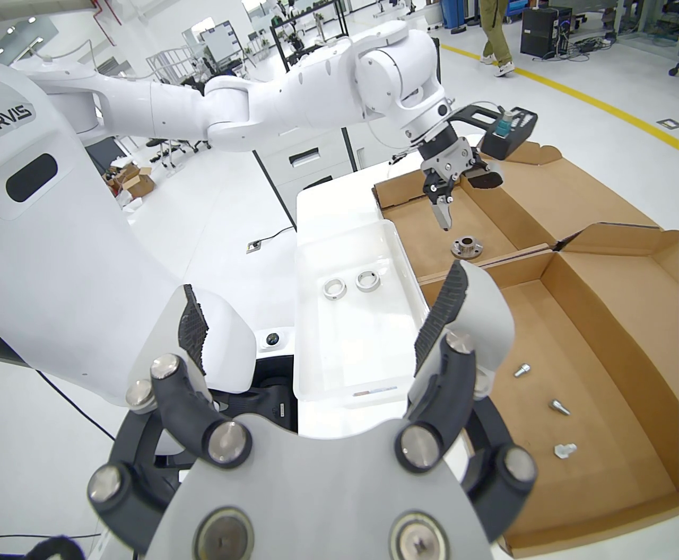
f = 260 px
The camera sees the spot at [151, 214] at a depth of 345.0 centimetres.
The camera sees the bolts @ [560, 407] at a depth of 28.7 centimetres.
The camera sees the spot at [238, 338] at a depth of 49.3 centimetres.
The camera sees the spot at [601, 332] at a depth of 29.9 centimetres.
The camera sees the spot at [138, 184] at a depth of 380.4 centimetres.
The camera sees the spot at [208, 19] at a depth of 414.6 centimetres.
